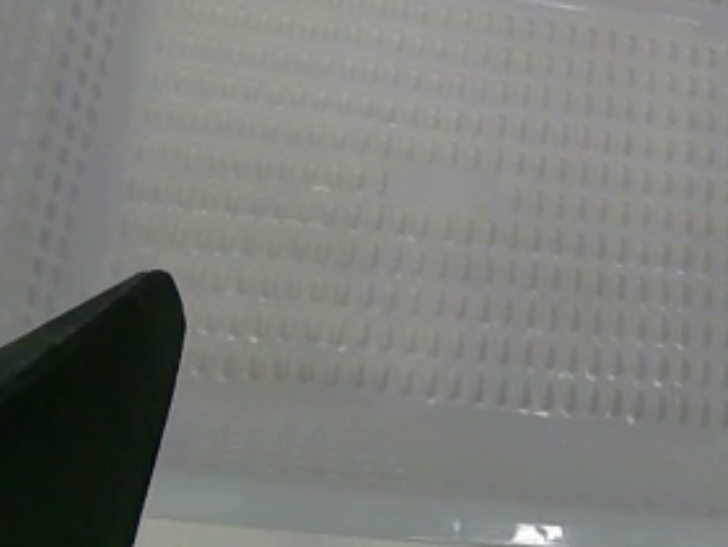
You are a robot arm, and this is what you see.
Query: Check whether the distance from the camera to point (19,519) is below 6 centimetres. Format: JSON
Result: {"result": false}
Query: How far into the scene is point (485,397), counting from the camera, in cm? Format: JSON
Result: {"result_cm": 40.5}
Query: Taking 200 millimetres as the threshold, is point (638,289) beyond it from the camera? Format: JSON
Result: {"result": true}
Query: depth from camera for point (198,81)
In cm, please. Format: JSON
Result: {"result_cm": 42.3}
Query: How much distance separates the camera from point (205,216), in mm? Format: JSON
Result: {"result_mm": 412}
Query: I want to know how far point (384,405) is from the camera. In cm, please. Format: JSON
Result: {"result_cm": 40.2}
